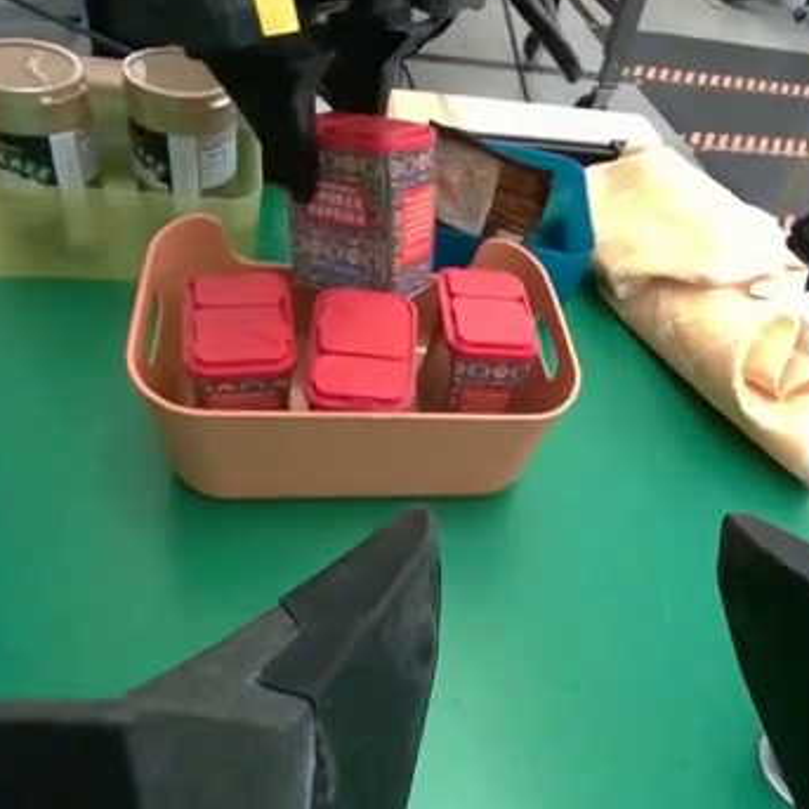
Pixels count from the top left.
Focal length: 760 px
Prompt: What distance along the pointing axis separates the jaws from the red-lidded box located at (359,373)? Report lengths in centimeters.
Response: Something like 22.3 cm.

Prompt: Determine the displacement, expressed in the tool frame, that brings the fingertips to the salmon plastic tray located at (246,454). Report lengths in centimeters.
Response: The gripper should go 13.0 cm to the left, 7.9 cm down and 20.9 cm forward.

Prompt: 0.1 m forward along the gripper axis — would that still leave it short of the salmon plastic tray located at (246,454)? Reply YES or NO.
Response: YES

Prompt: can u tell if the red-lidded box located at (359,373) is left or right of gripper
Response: Left for the red-lidded box located at (359,373).

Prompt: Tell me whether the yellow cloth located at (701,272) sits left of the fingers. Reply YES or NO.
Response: NO

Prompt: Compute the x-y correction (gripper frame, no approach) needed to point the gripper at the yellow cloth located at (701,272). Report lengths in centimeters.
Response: In gripper coordinates, pointing the fingers straight at the yellow cloth located at (701,272) calls for a shift of 11.3 cm to the right and 3.8 cm down.

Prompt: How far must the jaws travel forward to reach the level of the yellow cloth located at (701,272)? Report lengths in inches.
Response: I'd say 16.5 in.

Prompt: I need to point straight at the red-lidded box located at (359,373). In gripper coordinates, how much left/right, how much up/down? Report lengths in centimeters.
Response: To line the gripper up with the red-lidded box located at (359,373) in its own frame, it should move 8.0 cm to the left and 4.7 cm down.

